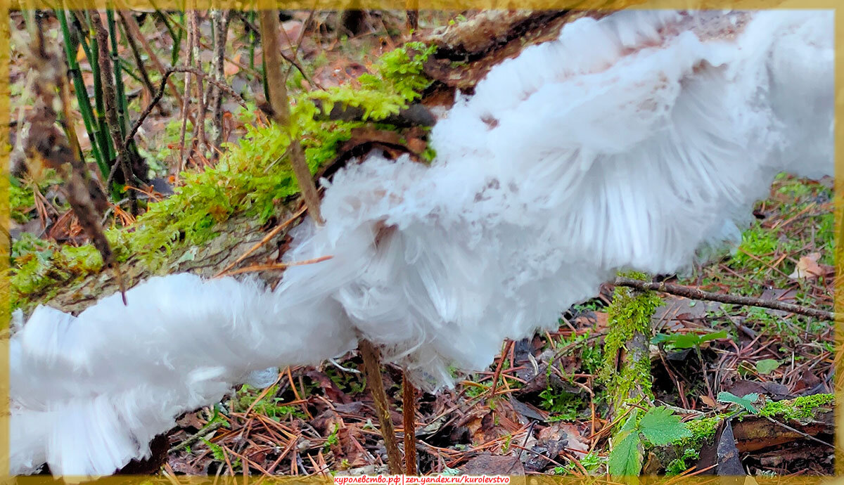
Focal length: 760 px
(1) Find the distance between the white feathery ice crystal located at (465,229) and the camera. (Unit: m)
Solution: 0.244
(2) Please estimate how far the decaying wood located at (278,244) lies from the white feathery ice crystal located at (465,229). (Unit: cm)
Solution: 6.7
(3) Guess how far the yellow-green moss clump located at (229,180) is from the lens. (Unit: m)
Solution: 0.269
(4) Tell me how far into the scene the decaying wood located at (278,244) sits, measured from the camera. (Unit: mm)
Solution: 263
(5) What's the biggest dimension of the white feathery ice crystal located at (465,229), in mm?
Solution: 288
